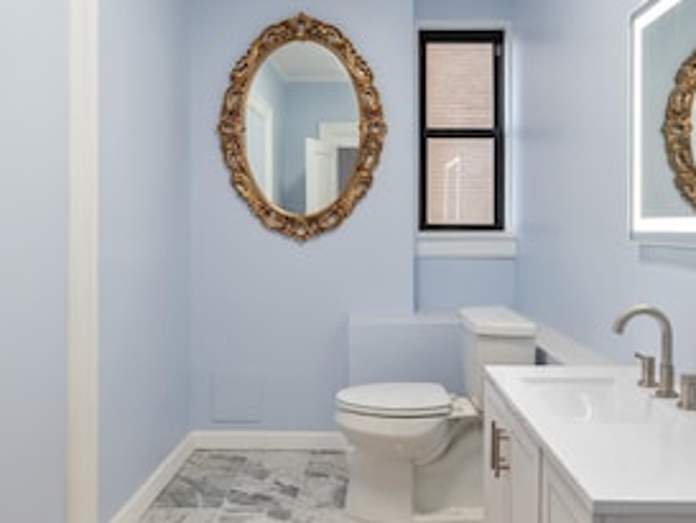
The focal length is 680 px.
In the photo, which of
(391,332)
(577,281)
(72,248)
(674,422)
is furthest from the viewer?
(391,332)

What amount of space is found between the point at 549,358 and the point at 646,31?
3.98 feet

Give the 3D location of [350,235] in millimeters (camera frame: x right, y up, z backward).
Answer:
(19, 132, -3256)

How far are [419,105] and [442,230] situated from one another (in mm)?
676

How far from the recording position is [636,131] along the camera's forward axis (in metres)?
1.82

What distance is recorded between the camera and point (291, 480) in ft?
9.49

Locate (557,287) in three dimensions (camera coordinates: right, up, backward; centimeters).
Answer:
(83, -9, -269)

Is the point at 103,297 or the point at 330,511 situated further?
the point at 330,511

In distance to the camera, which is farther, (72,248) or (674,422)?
(72,248)

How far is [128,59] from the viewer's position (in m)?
2.38

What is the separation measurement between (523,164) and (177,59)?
1672 millimetres

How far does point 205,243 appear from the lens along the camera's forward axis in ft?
10.7

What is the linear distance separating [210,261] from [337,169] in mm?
743

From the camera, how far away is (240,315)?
3.27 meters

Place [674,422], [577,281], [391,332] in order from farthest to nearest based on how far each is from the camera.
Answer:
[391,332]
[577,281]
[674,422]

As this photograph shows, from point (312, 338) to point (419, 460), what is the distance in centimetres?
98

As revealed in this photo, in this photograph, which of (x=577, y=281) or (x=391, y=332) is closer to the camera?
(x=577, y=281)

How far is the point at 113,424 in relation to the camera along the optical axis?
2298mm

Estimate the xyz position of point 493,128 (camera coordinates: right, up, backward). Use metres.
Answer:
(0.77, 0.71, -3.55)

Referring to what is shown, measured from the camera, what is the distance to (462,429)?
260 centimetres

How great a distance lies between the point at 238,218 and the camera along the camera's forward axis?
3.25m

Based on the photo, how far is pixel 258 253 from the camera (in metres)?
3.26

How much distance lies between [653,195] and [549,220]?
106 centimetres
